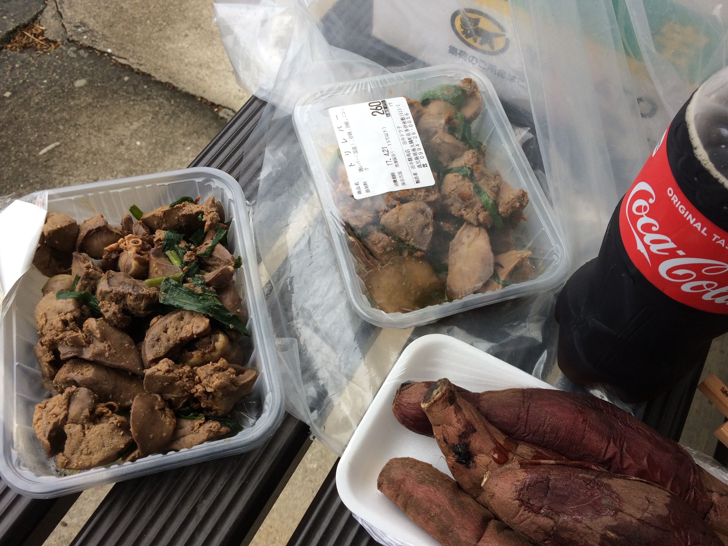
The plastic food container @ column 497, row 160 is at a depth of 419 millimeters.
The baked sweet potato @ column 621, row 456 appears at a camera distance of 279 millimeters.
From the viewpoint of this photo, the cooked chicken liver piece @ column 99, row 381 is 325 millimeters away.
From the lens, the point at column 608, row 54 is about 377 millimeters away.
Looking through the camera, the clear plastic tray of cooked liver @ column 138, row 334 is about 356 millimeters away.
The depth at the chopped green onion @ column 200, row 303 is 342 millimeters.
From where the picture was taken, the point at column 667, row 162 is about 252 millimeters away.
The distance from the camera to the point at column 647, row 38 is 362 millimeters.
